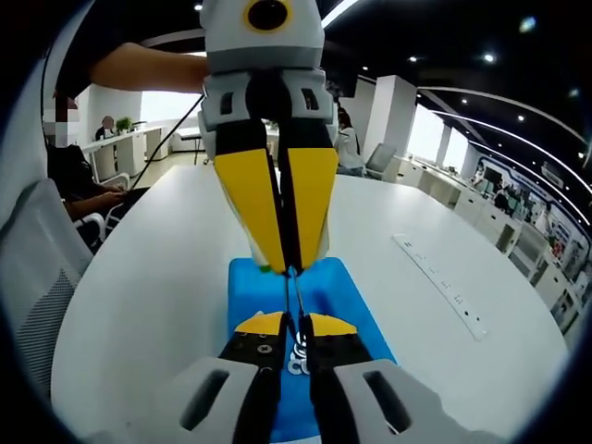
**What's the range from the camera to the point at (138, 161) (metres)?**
2.264 metres

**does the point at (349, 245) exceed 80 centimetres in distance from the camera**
no

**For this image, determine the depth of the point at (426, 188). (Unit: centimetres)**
250.4 centimetres

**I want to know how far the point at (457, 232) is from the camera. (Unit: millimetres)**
505 millimetres

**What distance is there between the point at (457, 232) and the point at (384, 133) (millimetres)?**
3624 millimetres

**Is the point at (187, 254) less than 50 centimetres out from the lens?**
yes

